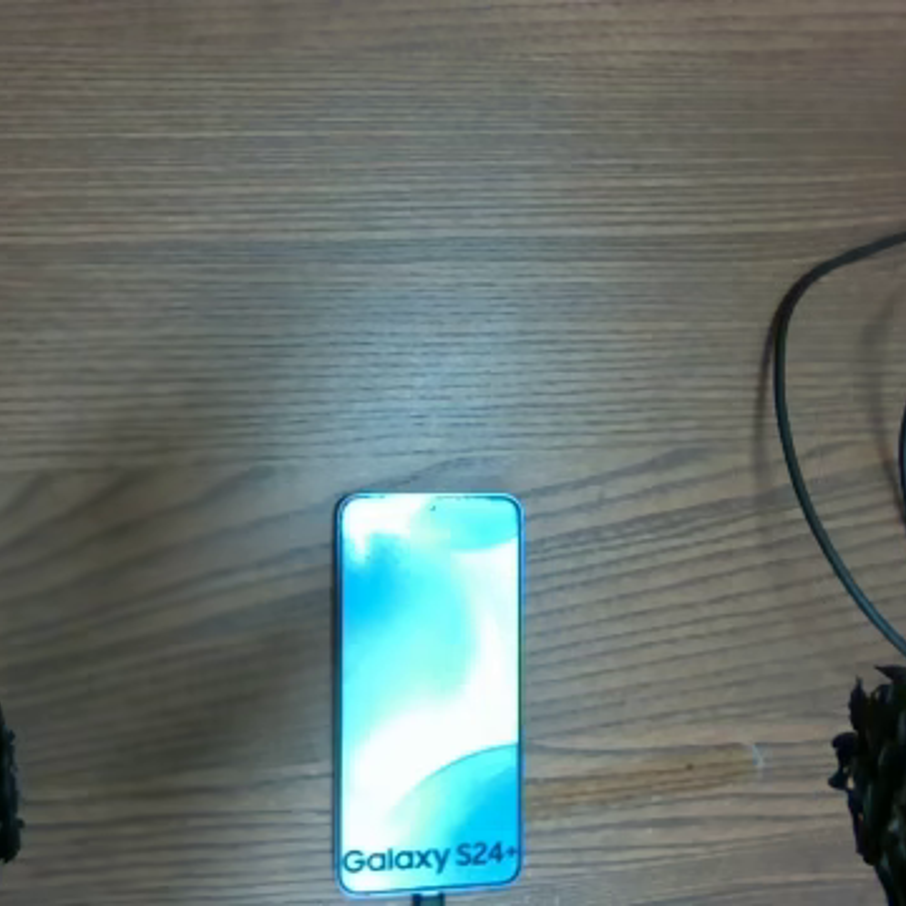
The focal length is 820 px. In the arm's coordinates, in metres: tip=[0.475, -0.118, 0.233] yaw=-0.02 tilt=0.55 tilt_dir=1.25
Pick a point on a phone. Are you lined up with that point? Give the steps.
Phone: at (429, 544)
Where the gripper would land: (304, 575)
Error right in the picture ~ 0.049 m
Error up in the picture ~ 0.013 m
Picture right, in the arm's axes = (cos(yaw), sin(yaw)) = (cos(-0.02), sin(-0.02)) = (1.000, -0.020)
Picture up, in the arm's axes = (-sin(yaw), cos(yaw)) = (0.020, 1.000)
Move = error right * picture right + error up * picture up = 0.049 * (1.000, -0.020) + 0.013 * (0.020, 1.000) = (0.049, 0.012) m
Target = tip + move = (0.475, -0.118) + (0.049, 0.012) = (0.524, -0.106) m
Distance to move = sqrt(0.049**2 + 0.012**2) = 0.050 m
Lined up (within 0.02 m)? 0.050 >= 0.02, so no
